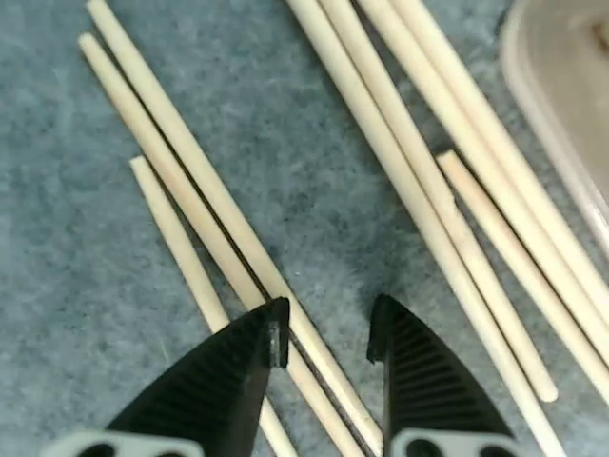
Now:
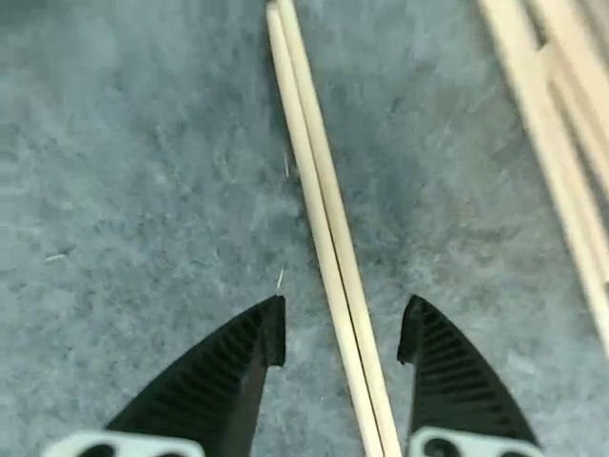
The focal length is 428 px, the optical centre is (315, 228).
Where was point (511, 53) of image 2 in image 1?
[401, 173]
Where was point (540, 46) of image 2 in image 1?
[440, 149]
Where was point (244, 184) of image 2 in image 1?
[130, 366]
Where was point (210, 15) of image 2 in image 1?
[33, 197]
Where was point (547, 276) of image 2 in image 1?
hidden
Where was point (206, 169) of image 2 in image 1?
[87, 360]
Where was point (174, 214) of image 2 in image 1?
[71, 406]
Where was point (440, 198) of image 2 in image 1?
[347, 342]
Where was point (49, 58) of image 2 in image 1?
out of view
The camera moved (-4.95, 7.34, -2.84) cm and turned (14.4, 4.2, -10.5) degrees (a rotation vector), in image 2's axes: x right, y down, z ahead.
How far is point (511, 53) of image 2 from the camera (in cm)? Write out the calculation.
In image 1: (401, 173)
Lens distortion: small
Corrected for the turn = (401, 173) rotated by (-14.4, -4.2, 10.5) degrees = (368, 294)
Parallax in y = 294 − 53 = 241 px
Pixels from centre = 294 − 228 = 66 px
Depth = (focal length × move down − pixels from centre × move ahead) ÷ parallax = (428 × 7.34 − 66 × (-2.84)) ÷ 241 = (3141.52 − (-187.44)) ÷ 241 = 3328.96 ÷ 241 = 13.8 cm
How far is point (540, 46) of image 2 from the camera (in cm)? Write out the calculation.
In image 1: (440, 149)
Lens distortion: small
Corrected for the turn = (440, 149) rotated by (-14.4, -4.2, 10.5) degrees = (408, 278)
Parallax in y = 278 − 46 = 232 px
Pixels from centre = 278 − 228 = 50 px
Depth = (focal length × move down − pixels from centre × move ahead) ÷ parallax = (428 × 7.34 − 50 × (-2.84)) ÷ 232 = (3141.52 − (-142)) ÷ 232 = 3283.52 ÷ 232 = 14.2 cm
